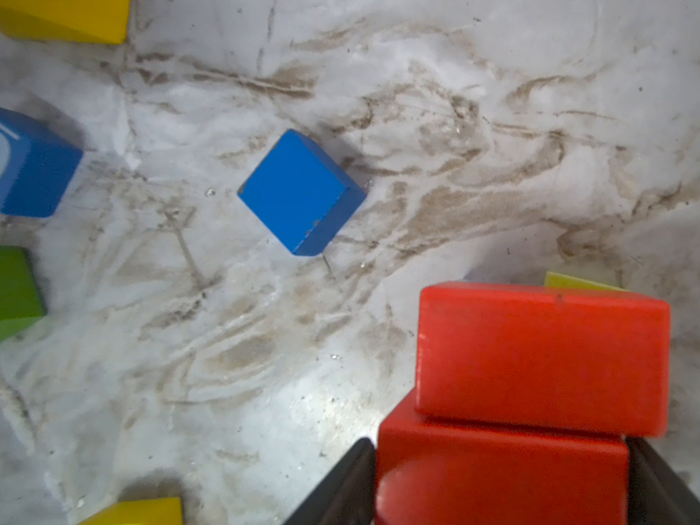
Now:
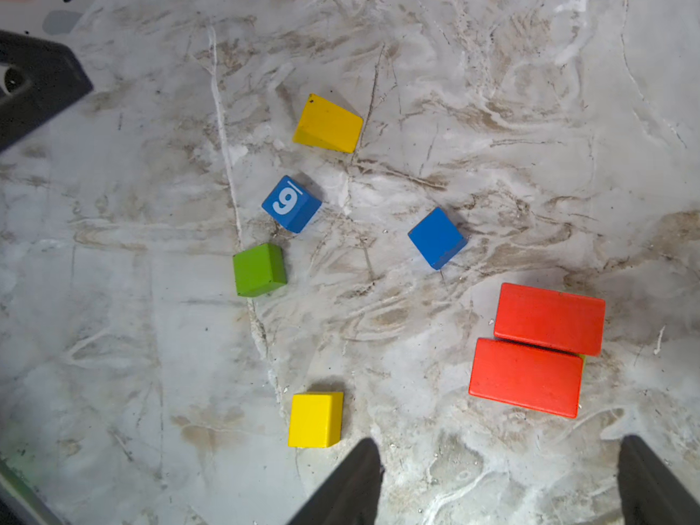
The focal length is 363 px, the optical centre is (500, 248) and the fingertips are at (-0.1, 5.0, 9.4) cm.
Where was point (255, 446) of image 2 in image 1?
out of view
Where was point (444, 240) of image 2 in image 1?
[300, 204]
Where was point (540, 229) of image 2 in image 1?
[502, 150]
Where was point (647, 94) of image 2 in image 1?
out of view
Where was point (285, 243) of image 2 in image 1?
[31, 239]
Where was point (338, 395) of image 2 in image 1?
[168, 508]
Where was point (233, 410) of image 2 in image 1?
out of view
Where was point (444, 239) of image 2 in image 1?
[299, 203]
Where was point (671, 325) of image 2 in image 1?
out of view
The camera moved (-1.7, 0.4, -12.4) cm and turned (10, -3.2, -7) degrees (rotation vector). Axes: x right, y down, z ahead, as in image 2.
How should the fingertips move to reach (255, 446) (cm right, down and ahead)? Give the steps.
Same point in image 1: out of view, so can't triangulate
Depth ≈ 25.6 cm
Right of the camera ≈ -17.2 cm
Down from the camera ≈ 13.1 cm
Offset = (right, down, depth) − fingertips = (-17.2, 13.1, 25.6) − (-0.1, 5.0, 9.4) = (-17.1, 8.1, 16.2) cm
Between the fingers? no
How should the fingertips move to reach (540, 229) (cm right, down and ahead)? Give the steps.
Same point in image 1: (502, 150)
Lens distortion: small, but non-square pixels can throw off triangulation
Depth ≈ 26.1 cm
Right of the camera = (x − centre x) × depth ÷ focal length = (540 − 500) × 26.1 ÷ 363 = 2.9 cm
Down from the camera = (y − centre y) × depth ÷ focal length = (229 − 248) × 26.1 ÷ 363 = -1.4 cm
Offset = (right, down, depth) − fingertips = (2.9, -1.4, 26.1) − (-0.1, 5.0, 9.4) = (3.0, -6.4, 16.7) cm
Between the fingers? no
